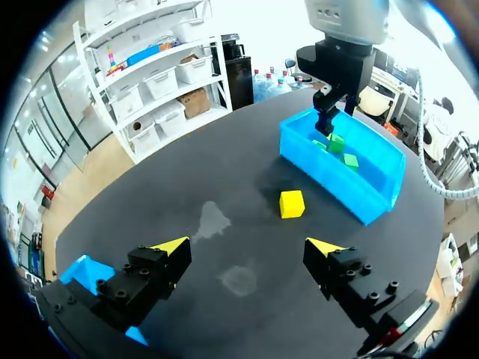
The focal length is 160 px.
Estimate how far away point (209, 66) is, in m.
1.107
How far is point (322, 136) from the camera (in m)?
0.334
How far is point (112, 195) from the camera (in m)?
0.283
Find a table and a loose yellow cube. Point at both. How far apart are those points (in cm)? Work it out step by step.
Table: at (150, 180), depth ≈ 29.9 cm
Loose yellow cube: at (292, 204), depth ≈ 21.2 cm
Gap across the image ≈ 27.5 cm
Depth gap = 29.9 - 21.2 = 8.7 cm
Total distance = √(gap across the image² + depth gap²) = √(27.5² + 8.7²) = 28.8 cm
